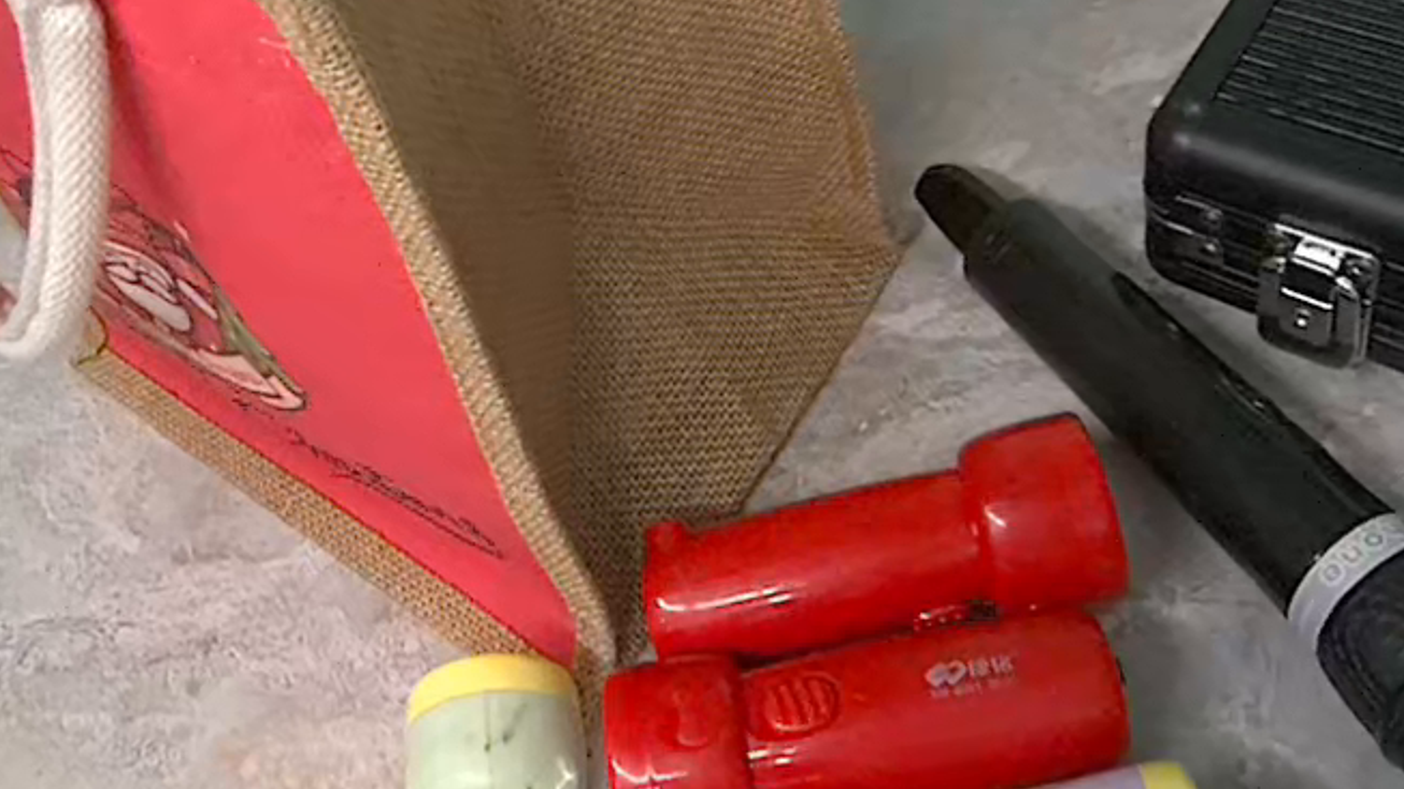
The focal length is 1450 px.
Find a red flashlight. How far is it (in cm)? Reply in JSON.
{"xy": [966, 710], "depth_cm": 34.4}
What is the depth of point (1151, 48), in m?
0.50
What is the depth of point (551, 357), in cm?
37.1
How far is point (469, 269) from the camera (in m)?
0.32
